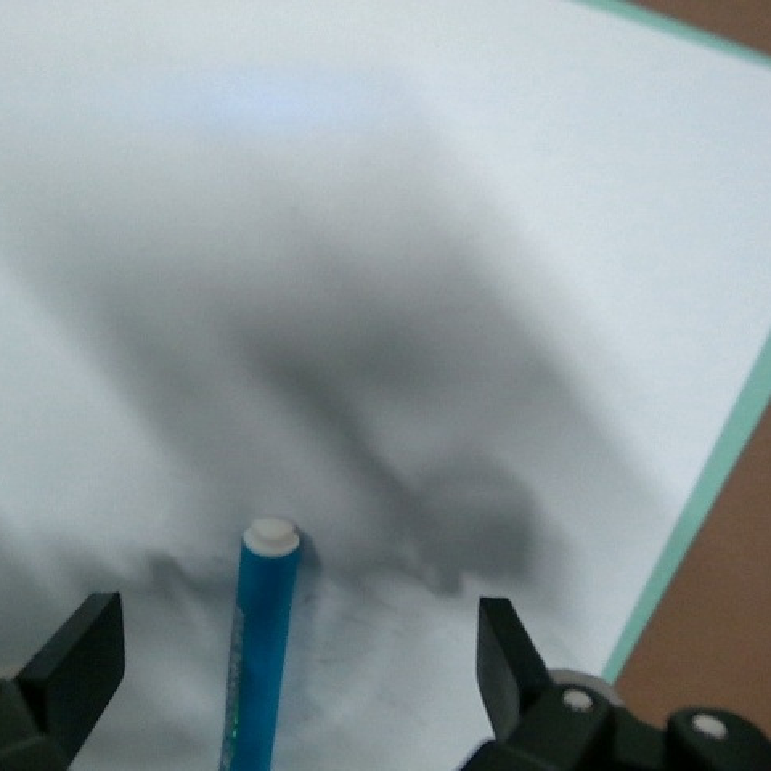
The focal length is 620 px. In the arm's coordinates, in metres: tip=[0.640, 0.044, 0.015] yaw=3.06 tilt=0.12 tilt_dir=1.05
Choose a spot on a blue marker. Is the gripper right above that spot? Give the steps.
Blue marker: at (270, 550)
Where the gripper would land: (312, 581)
Offset right in the picture ≈ -0.010 m
Offset up in the picture ≈ 0.015 m
Picture right, in the arm's axes = (cos(yaw), sin(yaw)) = (cos(3.06), sin(3.06)) = (-0.997, 0.082)
Picture up, in the arm's axes = (-sin(yaw), cos(yaw)) = (-0.082, -0.997)
Move = offset right × picture right + offset up × picture up = -0.010 × (-0.997, 0.082) + 0.015 × (-0.082, -0.997) = (0.009, -0.016) m
Target = tip + move = (0.640, 0.044) + (0.009, -0.016) = (0.649, 0.028) m
Length of the move = √(0.009² + (-0.016)²) = 0.018 m
Lined up (within 0.02 m)? 0.018 < 0.02, so yes
